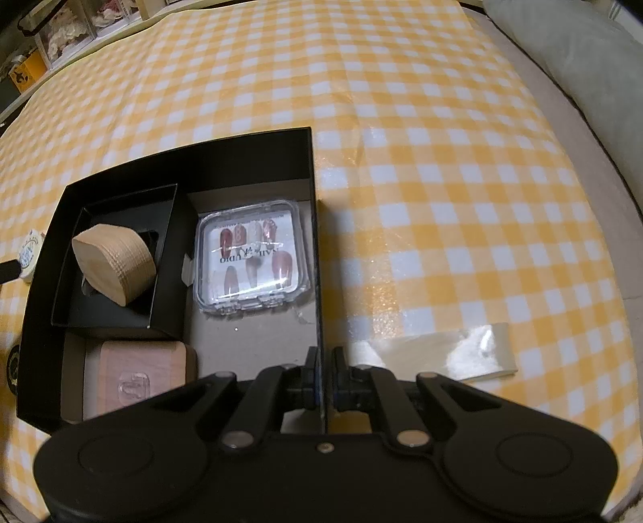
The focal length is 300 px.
In camera coordinates, the point at (258, 120) has a depth of 0.245m.
The camera is separated from the point at (507, 58) by 0.296m.
The distance separating the point at (426, 322) and the point at (409, 223) is roughly 0.070m.
Relative to the camera, the point at (409, 223) sits at a depth of 0.203m.
